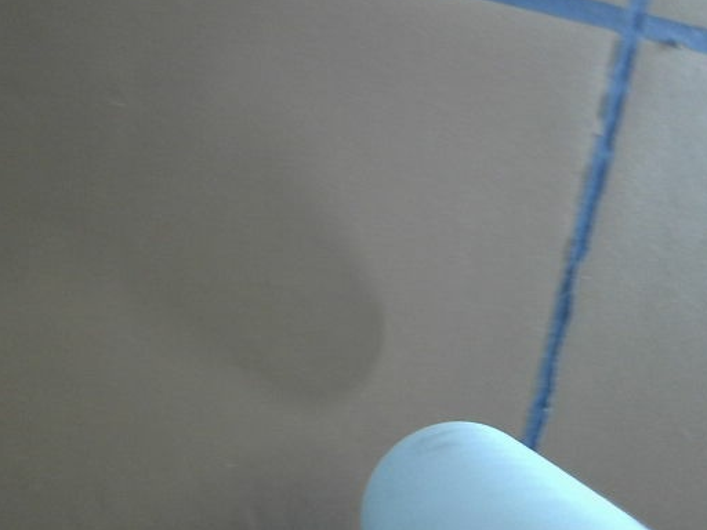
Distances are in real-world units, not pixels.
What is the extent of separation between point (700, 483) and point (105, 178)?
29.0 cm

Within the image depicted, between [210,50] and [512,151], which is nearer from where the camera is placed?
[210,50]

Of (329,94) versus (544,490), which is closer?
(544,490)

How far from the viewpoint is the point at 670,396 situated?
290mm

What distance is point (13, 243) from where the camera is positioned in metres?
0.233

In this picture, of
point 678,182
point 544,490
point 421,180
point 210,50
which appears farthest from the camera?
point 678,182

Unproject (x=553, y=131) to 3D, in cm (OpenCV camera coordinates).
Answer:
(8.1, -5.4, 26.6)

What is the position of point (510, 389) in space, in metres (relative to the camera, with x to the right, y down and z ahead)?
(0.067, 0.053, 0.276)

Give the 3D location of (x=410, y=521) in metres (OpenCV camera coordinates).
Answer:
(0.015, 0.067, 0.168)

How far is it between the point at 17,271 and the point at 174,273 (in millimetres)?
57

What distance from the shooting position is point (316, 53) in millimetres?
246

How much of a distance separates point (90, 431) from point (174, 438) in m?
0.032

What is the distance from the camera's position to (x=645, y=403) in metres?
0.288

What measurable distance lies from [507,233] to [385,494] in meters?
0.125

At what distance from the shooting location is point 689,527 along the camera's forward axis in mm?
300

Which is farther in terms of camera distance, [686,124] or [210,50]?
[686,124]

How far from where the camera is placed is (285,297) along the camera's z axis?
254 mm

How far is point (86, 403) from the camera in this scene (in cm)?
24.4

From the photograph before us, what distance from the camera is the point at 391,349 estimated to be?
0.264 m

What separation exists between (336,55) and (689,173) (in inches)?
6.25

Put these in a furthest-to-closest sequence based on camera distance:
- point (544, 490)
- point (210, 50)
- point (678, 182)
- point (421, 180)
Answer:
1. point (678, 182)
2. point (421, 180)
3. point (210, 50)
4. point (544, 490)

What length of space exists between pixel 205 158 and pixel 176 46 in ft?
0.137

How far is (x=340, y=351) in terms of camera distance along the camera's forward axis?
260 mm
